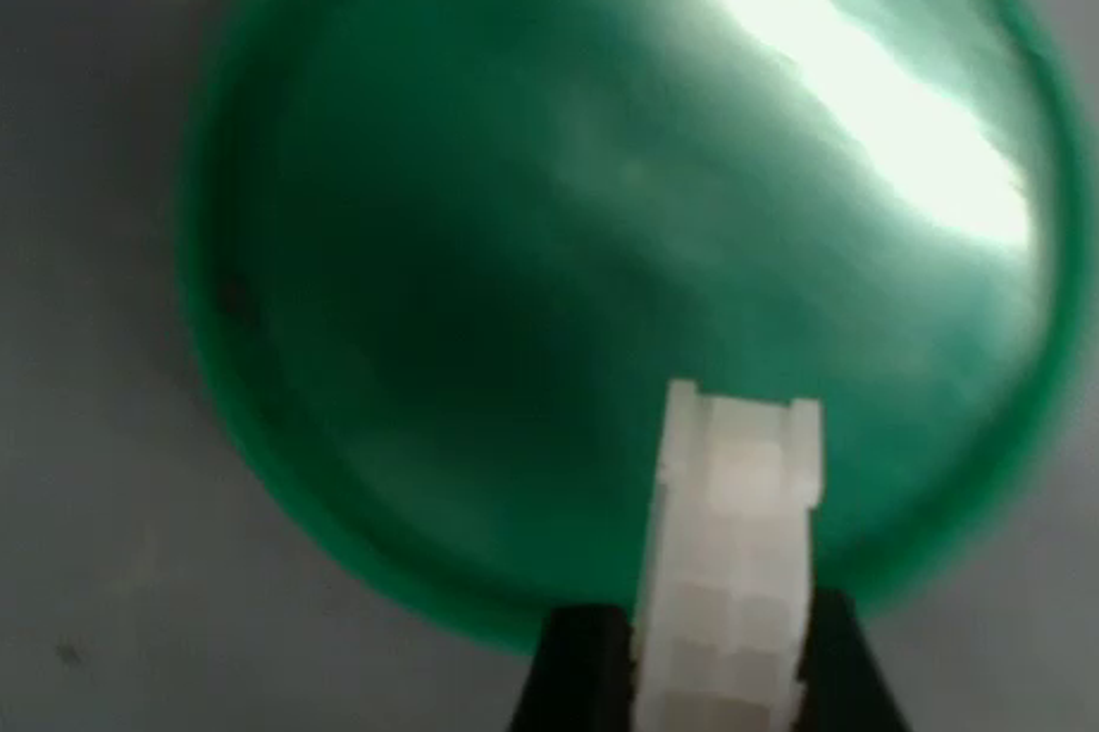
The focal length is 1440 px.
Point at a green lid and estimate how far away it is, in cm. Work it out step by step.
Position in the image: (623, 91)
Endpoints: (183, 261), (1079, 150)
Span in pixels = sqrt((1079 - 183)**2 + (261 - 150)**2) = 903 px
Real span ~ 9.0 cm
Depth = focal length * real span / span in pixels = 1440 * 9.0 / 903 = 14.4 cm
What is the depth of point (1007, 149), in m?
0.14
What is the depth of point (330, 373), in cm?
15.0
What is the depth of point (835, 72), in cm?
14.1
